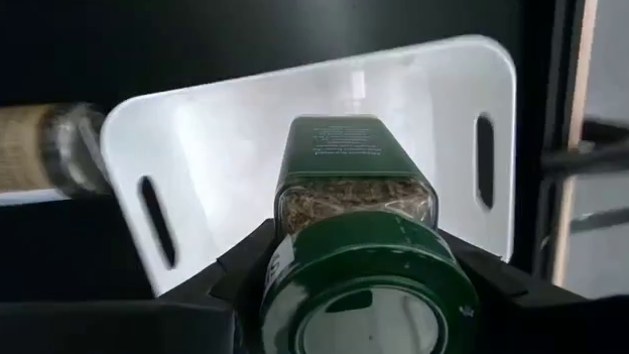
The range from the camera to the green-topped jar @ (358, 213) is 3 inches.
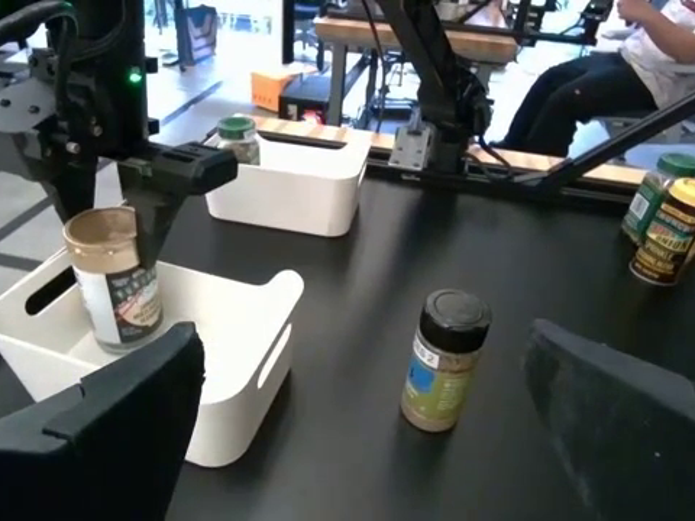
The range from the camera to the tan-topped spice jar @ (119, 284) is 13 inches.
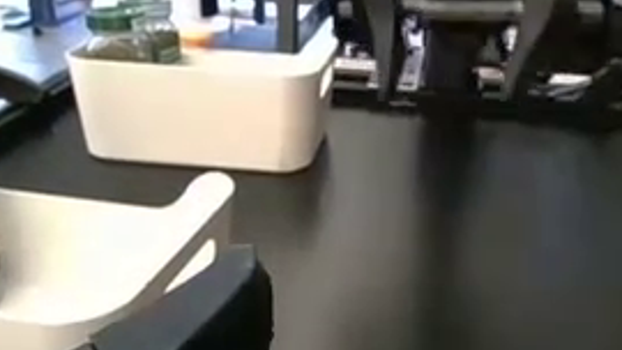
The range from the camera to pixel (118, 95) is 22 inches.
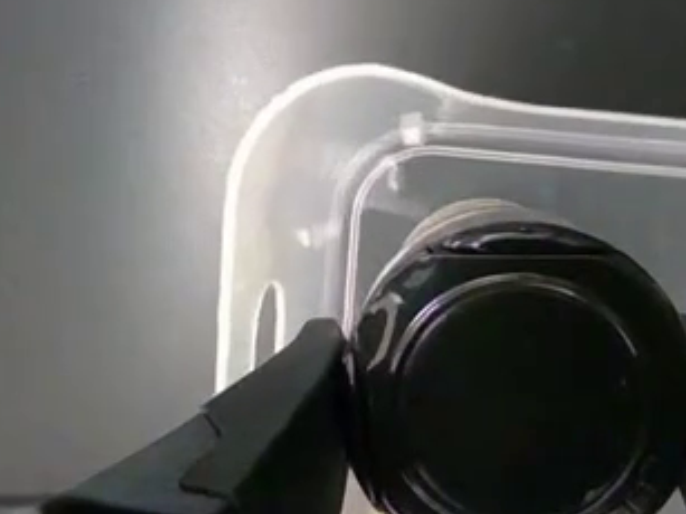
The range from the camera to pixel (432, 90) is 8 inches.
